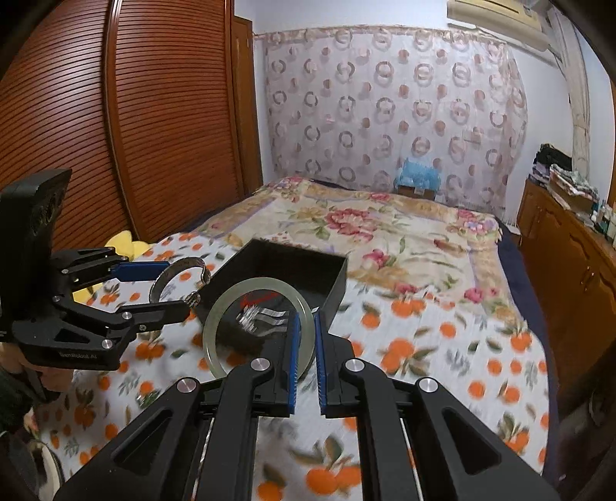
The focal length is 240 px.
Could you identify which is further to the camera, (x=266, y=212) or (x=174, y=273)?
(x=266, y=212)

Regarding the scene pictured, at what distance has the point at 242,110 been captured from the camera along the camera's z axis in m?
1.166

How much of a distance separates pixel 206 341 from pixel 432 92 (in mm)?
2059

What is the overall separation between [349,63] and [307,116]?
0.635 metres

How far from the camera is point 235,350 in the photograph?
231 mm

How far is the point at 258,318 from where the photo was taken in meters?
0.251

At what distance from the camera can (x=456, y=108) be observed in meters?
1.277

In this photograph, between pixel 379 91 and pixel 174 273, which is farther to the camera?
pixel 379 91

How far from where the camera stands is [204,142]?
1011 millimetres

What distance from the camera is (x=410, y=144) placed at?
64.46 inches

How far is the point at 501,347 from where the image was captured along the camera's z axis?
0.195 metres

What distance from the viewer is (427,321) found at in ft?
0.799

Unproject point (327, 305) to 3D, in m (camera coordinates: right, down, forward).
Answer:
(0.019, 0.041, 0.214)

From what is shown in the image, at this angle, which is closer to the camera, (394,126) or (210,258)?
(210,258)

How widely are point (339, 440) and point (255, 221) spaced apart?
974mm

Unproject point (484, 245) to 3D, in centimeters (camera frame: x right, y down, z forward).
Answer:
(81.9, -6.6, 86.5)

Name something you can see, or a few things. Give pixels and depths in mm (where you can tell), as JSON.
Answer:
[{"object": "wooden wardrobe", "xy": [116, 135]}, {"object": "silver cuff", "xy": [169, 276], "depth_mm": 189}, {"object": "pale green jade bangle", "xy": [212, 327]}, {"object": "black box", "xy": [339, 285], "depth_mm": 247}, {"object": "floral blanket", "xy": [385, 227], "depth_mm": 1018}]

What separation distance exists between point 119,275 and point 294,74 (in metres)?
2.224
